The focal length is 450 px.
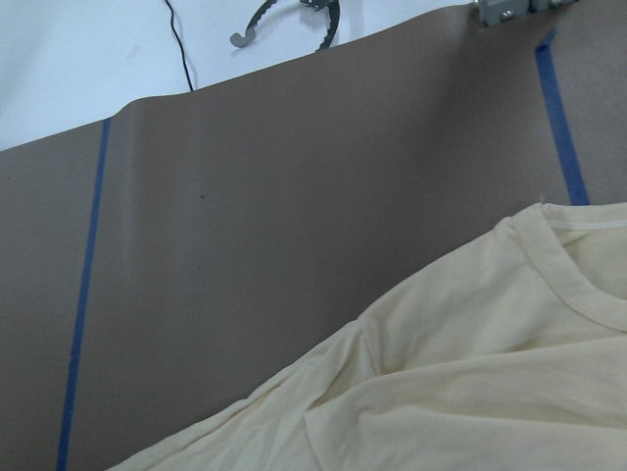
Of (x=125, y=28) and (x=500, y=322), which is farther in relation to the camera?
(x=125, y=28)

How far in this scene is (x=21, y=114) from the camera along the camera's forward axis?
0.71 metres

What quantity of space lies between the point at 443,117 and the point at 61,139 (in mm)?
389

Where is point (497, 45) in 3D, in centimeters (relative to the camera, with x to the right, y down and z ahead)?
(13.4, -13.8, 33.2)

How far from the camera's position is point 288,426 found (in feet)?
0.98

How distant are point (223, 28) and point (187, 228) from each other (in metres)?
0.35

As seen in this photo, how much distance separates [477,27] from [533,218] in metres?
0.16

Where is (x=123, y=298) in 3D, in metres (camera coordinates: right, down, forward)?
(-0.160, 0.054, 0.381)

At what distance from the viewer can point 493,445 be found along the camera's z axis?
0.825ft

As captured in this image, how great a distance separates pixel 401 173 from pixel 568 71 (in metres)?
0.13

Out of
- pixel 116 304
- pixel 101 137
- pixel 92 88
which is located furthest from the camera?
pixel 92 88

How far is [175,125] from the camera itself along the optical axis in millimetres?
423

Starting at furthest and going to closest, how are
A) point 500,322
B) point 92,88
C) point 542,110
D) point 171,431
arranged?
1. point 92,88
2. point 171,431
3. point 542,110
4. point 500,322

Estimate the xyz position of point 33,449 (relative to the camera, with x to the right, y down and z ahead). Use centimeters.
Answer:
(-22.8, 17.5, 36.5)

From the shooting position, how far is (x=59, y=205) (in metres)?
0.45

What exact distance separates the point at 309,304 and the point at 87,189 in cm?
26.2

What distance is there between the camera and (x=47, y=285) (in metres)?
0.42

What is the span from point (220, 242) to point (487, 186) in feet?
0.67

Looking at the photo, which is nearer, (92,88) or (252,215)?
(252,215)

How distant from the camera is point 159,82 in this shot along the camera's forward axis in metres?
0.61

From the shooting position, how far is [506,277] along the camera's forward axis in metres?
0.28

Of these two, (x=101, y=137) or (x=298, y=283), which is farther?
(x=101, y=137)

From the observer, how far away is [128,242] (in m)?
0.40
